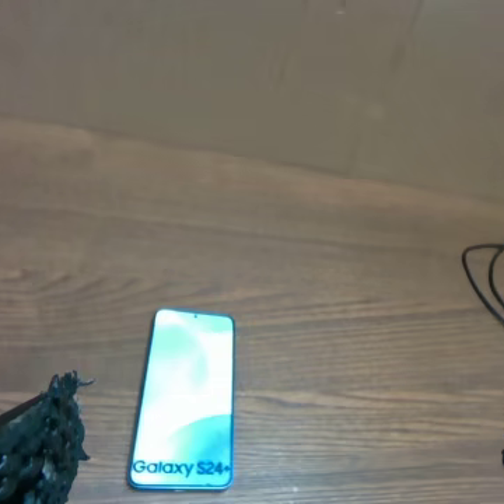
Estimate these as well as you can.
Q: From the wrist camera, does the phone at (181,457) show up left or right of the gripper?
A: Left.
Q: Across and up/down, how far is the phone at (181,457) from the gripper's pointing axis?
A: Left by 9.0 centimeters, then down by 21.3 centimeters.
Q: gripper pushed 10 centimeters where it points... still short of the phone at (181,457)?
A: Yes.
